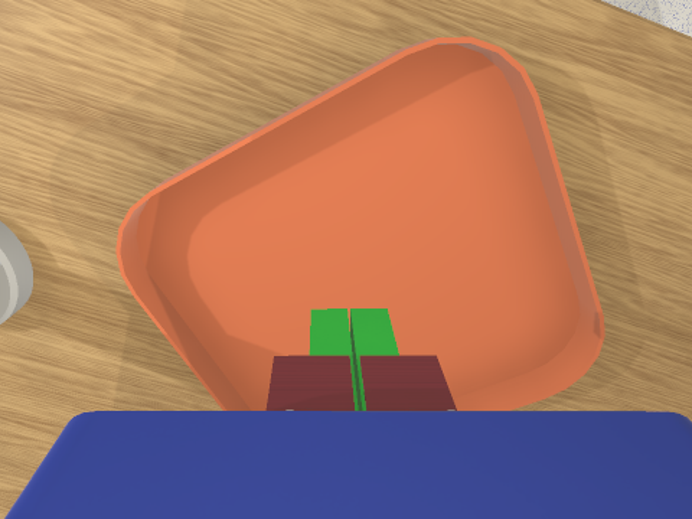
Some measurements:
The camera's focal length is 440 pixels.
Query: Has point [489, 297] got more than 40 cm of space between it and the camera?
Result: no
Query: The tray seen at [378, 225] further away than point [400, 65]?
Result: yes
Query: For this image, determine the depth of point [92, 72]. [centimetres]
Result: 23.3 cm, roughly.
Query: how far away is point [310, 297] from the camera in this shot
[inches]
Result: Looks like 11.6 in.
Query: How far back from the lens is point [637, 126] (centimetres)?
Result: 26.1 cm.
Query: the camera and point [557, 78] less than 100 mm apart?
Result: no
